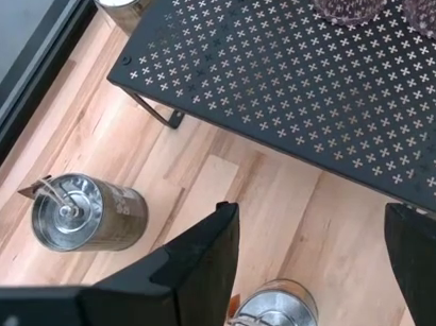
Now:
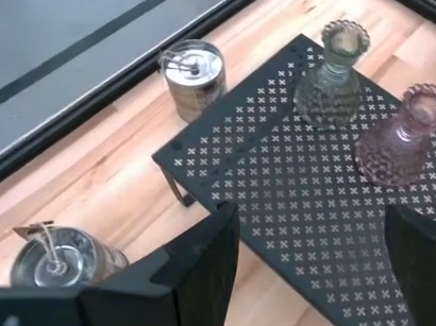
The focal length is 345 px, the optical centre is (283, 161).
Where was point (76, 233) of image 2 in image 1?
[75, 178]
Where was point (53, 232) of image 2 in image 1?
[54, 183]
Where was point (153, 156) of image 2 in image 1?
[109, 79]
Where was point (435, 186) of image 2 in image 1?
[398, 7]
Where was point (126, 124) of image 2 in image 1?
[89, 73]
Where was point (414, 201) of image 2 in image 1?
[380, 29]
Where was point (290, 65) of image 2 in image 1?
out of view
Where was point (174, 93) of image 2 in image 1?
[117, 20]
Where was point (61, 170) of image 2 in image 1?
[48, 137]
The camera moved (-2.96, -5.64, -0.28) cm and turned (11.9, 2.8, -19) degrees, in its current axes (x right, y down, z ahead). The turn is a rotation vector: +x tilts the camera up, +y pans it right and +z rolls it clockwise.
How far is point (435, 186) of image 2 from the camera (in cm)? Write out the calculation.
Match in image 1: (398, 7)
Lens distortion: small
Corrected for the turn = (398, 7) rotated by (-11.9, -2.8, 19) degrees = (403, 126)
Shift in y = 126 - 186 = -60 px
Pixels from centre = 126 - 161 = -35 px
Depth = (focal length * move down - pixels from centre * move ahead) / shift = (345 * (-5.64) - (-35) * (-0.28)) / (-60) = (-1945.8 - 9.8) / (-60) = -1955.6 / (-60) = 32.6 cm
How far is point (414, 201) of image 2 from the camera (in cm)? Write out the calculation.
Match in image 1: (380, 29)
Lens distortion: small
Corrected for the turn = (380, 29) rotated by (-11.9, -2.8, 19) degrees = (382, 139)
Shift in y = 139 - 201 = -62 px
Pixels from centre = 139 - 161 = -22 px
Depth = (focal length * move down - pixels from centre * move ahead) / shift = (345 * (-5.64) - (-22) * (-0.28)) / (-62) = (-1945.8 - 6.16) / (-62) = -1951.96 / (-62) = 31.5 cm
